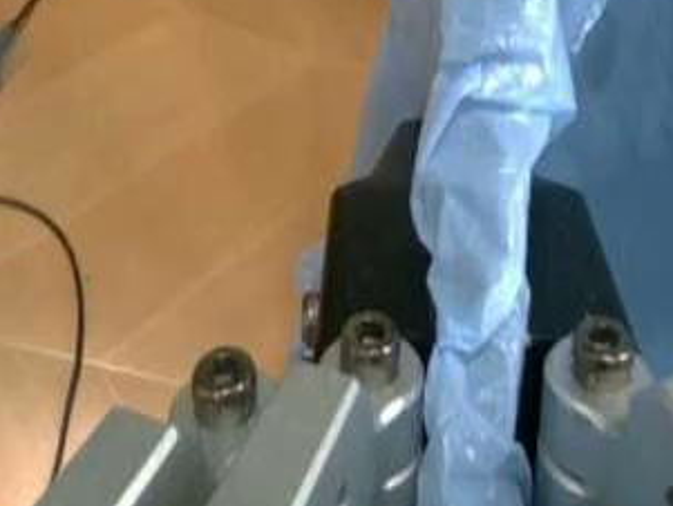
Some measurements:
- The point at <378, 283> — depth (millimetres)? Just the number.
= 103
- what's the real distance the point at <137, 375> to the point at <25, 267>
I need it in millimetres. Just the number.
= 163
- Check which of the point at <115, 12> and the point at <137, 375> is farther from the camera.
= point at <115, 12>
- The point at <54, 383> is how far from the point at <106, 137> (millimetres)? Just the number.
= 245
